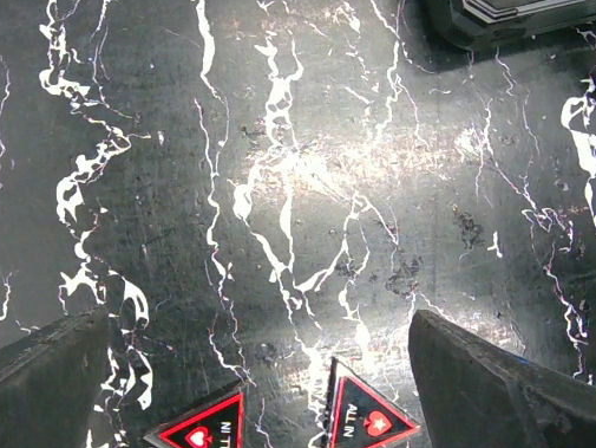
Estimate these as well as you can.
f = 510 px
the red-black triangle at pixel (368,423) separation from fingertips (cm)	19.2
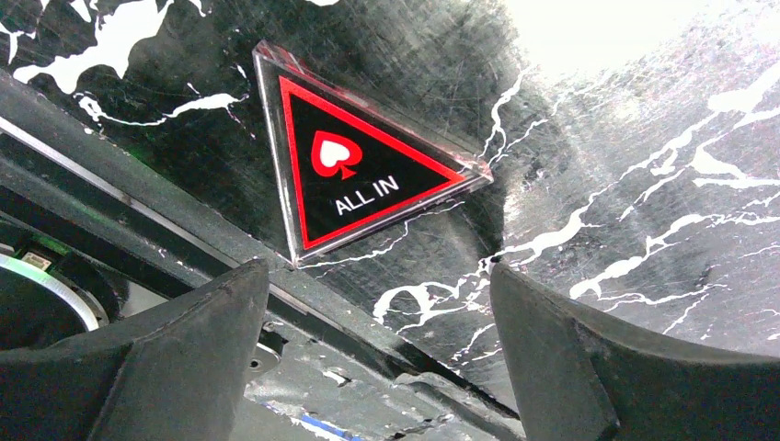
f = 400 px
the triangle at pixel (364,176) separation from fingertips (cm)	4.7
